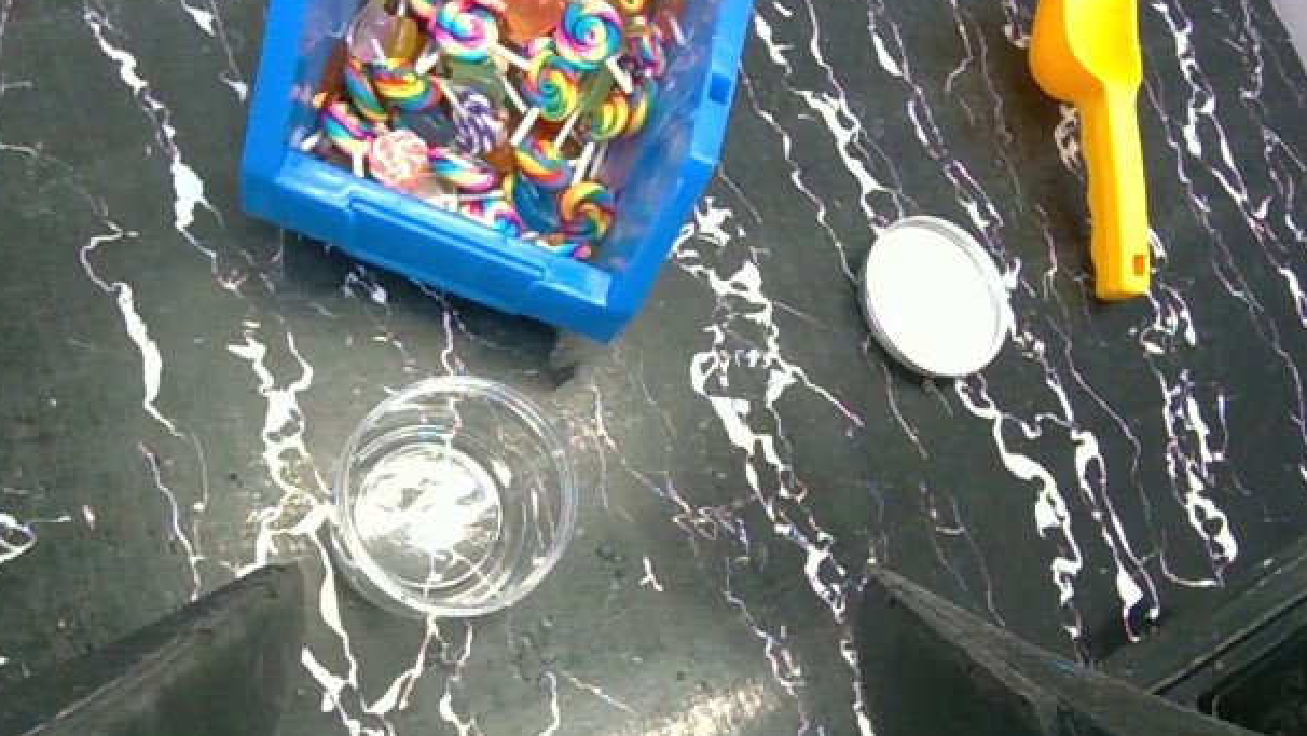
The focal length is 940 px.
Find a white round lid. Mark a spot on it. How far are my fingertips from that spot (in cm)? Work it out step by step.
Where the fingertips would meet: at (576, 590), depth ≈ 14.9 cm
White round lid: at (934, 298), depth ≈ 47.7 cm
Ahead = object depth - fingertip depth = 47.7 - 14.9 = 32.8 cm
Right of the fingertips ≈ 17.8 cm
Down from the fingertips ≈ -11.0 cm
Straight-line distance = sqrt(ahead^2 + right^2 + down^2) = sqrt(32.8^2 + 17.8^2 + (-11.0)^2) = 38.9 cm
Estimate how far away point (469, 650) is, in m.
0.37
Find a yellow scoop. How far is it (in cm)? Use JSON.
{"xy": [1088, 33], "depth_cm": 50.0}
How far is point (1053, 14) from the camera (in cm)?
50.5
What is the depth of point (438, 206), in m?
0.36
